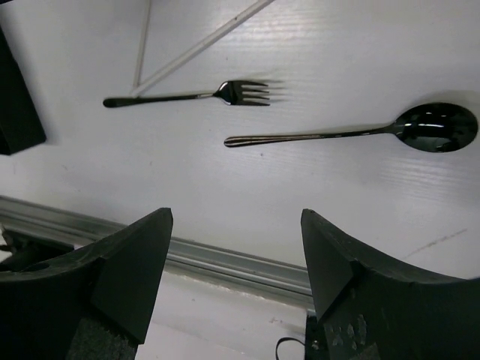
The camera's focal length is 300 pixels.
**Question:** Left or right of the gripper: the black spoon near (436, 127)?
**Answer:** right

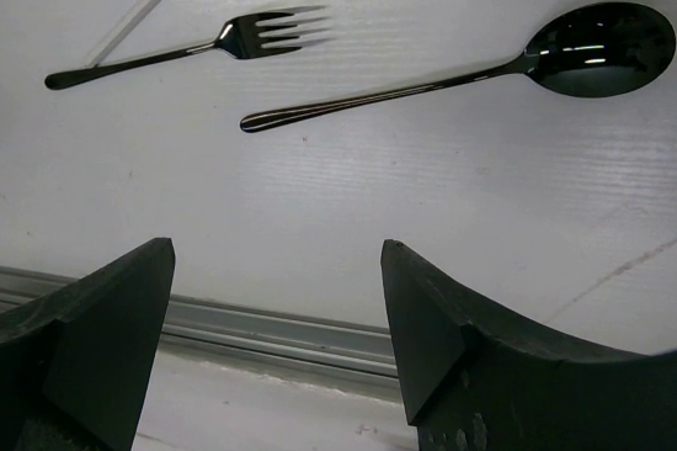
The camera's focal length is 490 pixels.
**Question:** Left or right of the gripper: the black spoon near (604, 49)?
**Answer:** right

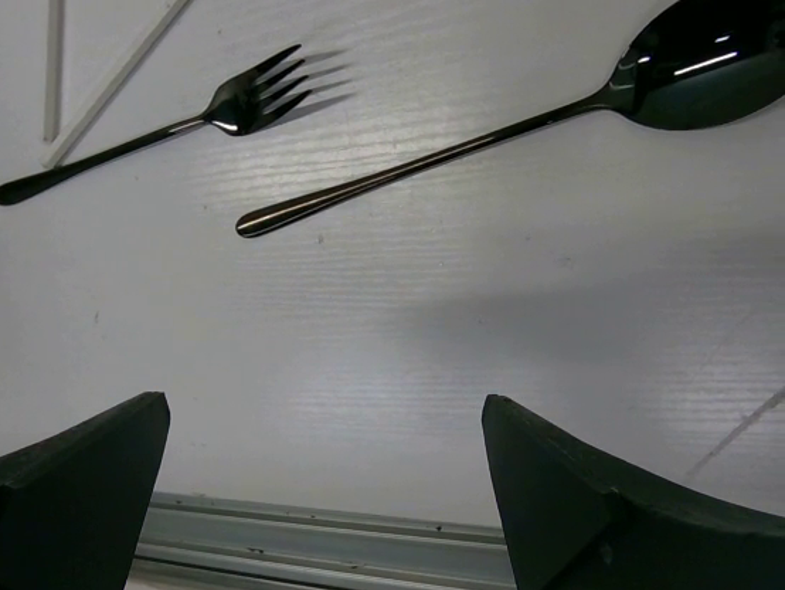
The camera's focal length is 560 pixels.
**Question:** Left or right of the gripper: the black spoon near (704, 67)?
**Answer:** right

